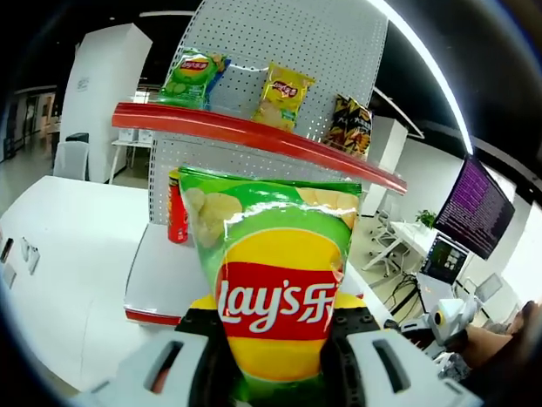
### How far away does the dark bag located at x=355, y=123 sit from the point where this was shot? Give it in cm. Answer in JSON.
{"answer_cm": 49.6}

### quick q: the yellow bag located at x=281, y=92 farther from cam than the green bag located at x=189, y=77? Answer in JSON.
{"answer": true}

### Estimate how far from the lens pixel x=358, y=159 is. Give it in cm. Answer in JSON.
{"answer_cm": 33.9}

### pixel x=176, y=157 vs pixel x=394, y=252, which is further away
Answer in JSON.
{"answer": "pixel x=394, y=252"}

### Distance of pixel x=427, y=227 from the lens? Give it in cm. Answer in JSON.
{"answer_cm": 196.1}

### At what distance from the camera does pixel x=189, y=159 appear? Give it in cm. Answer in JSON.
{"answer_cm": 51.4}

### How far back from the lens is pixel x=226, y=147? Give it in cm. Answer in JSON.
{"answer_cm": 53.2}

